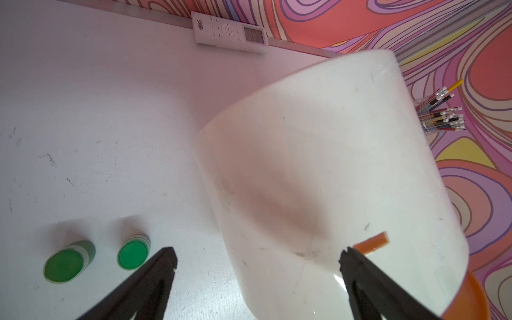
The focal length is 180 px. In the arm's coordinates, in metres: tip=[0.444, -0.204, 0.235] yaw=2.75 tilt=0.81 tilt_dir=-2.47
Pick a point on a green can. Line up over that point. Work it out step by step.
Green can: pixel (68, 262)
Spot straight below the gripper: (195, 218)
Offset right in the image ≈ -0.135 m
Offset up in the image ≈ -0.035 m
Image right, in the arm's axes = (cos(yaw), sin(yaw)) = (cos(2.75), sin(2.75)) = (-0.924, 0.382)
Image up, in the arm's axes = (-sin(yaw), cos(yaw)) = (-0.382, -0.924)
Move = offset right · image right + offset up · image up = -0.135 · (-0.924, 0.382) + (-0.035) · (-0.382, -0.924) = (0.138, -0.019) m
Target = tip + move = (0.444, -0.204) + (0.138, -0.019) = (0.582, -0.223) m
Length of the move = √(0.138² + (-0.019)²) = 0.139 m
Lined up before moving (within 0.02 m)? 0.139 ≥ 0.02, so no
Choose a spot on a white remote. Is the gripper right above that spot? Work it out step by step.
White remote: pixel (221, 32)
Spot straight below the gripper: (195, 218)
Offset right in the image ≈ 0.022 m
Offset up in the image ≈ 0.317 m
Image right, in the arm's axes = (cos(yaw), sin(yaw)) = (cos(2.75), sin(2.75)) = (-0.924, 0.382)
Image up, in the arm's axes = (-sin(yaw), cos(yaw)) = (-0.382, -0.924)
Move = offset right · image right + offset up · image up = 0.022 · (-0.924, 0.382) + 0.317 · (-0.382, -0.924) = (-0.141, -0.285) m
Target = tip + move = (0.444, -0.204) + (-0.141, -0.285) = (0.303, -0.489) m
Length of the move = √((-0.141)² + (-0.285)²) = 0.318 m
Lined up (within 0.02 m)? 0.318 ≥ 0.02, so no
